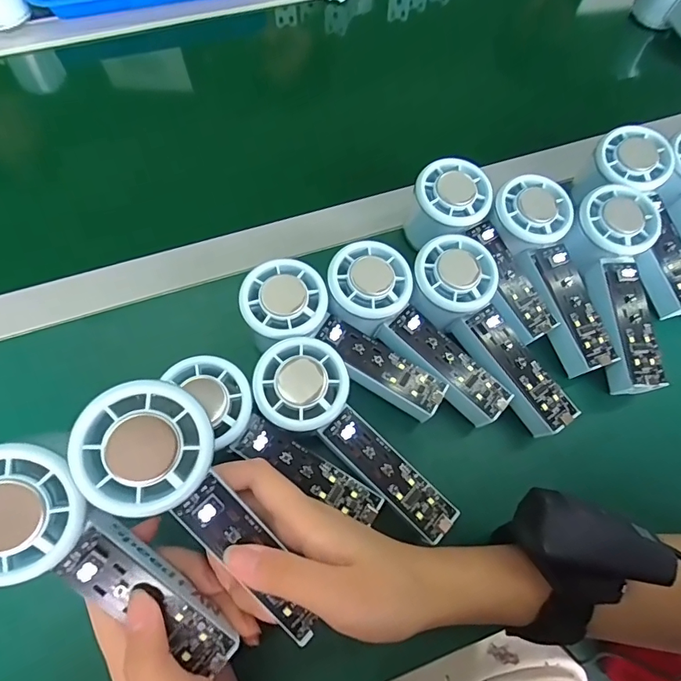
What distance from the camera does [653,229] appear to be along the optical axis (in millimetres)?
322

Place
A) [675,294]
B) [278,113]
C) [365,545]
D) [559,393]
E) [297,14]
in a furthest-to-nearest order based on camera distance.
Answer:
[278,113] → [297,14] → [675,294] → [559,393] → [365,545]

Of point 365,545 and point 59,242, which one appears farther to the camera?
point 59,242

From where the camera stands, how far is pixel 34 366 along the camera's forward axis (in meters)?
0.537

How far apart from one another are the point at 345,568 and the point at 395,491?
6.8 centimetres

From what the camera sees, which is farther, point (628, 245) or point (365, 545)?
point (628, 245)

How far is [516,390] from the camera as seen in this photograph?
0.302 m

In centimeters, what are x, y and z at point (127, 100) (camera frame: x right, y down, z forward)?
(-44.2, -49.9, 92.8)

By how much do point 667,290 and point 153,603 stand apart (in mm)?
397

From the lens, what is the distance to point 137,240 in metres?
1.078

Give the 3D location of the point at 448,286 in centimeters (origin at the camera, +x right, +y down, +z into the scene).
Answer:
(7.3, -3.6, 30.2)

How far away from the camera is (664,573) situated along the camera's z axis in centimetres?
21.8

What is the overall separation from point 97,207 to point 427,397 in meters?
0.998

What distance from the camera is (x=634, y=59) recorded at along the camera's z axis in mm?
540

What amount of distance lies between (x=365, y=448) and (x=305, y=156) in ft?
2.948

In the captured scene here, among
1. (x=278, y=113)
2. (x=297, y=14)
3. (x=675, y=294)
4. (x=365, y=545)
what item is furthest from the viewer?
(x=278, y=113)

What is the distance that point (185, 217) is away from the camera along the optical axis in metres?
1.097

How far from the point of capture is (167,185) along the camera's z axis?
3.423ft

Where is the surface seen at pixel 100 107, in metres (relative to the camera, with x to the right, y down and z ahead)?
(-0.495, -0.480, 0.919)

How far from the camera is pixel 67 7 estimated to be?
0.487 metres

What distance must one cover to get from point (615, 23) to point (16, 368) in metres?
0.838

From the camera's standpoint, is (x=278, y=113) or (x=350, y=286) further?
(x=278, y=113)

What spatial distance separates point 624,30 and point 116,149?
3.084 feet
